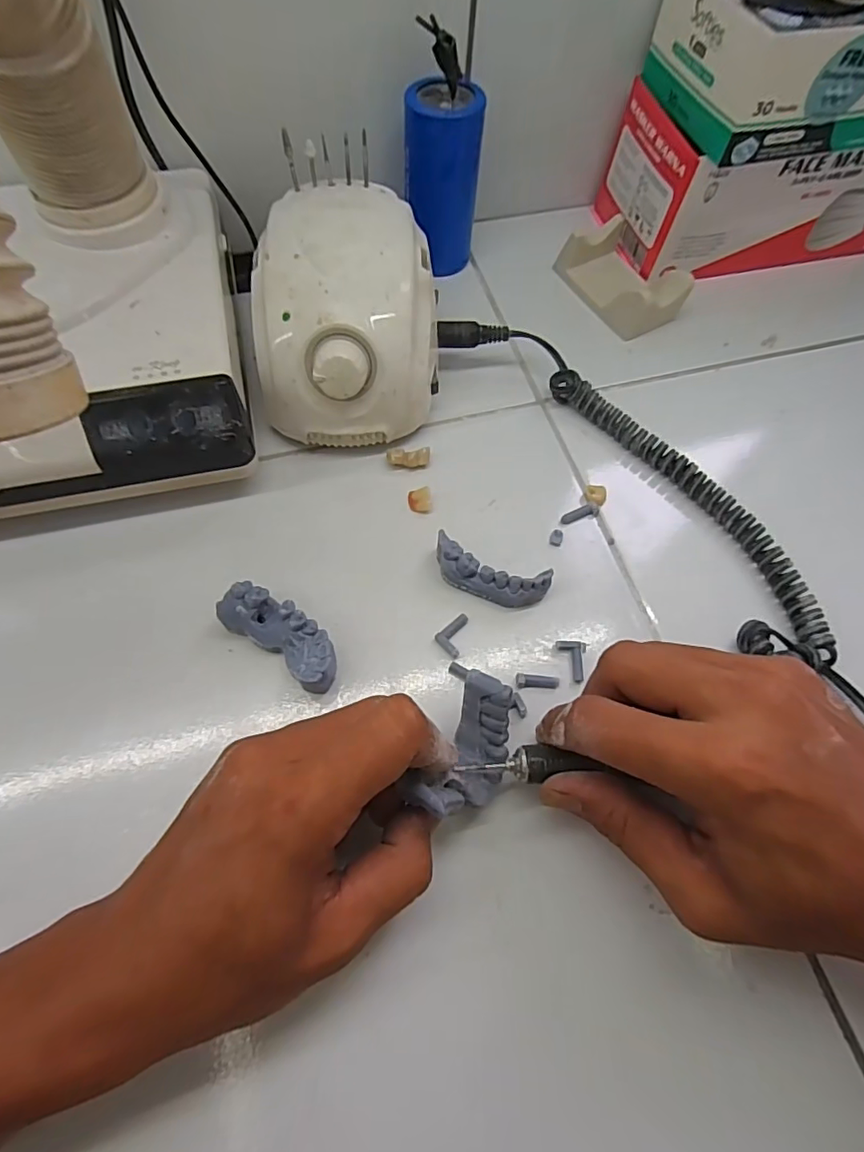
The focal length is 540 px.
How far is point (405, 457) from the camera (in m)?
0.324
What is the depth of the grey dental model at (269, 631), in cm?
27.0
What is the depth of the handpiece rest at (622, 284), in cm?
39.0
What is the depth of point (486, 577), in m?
0.280
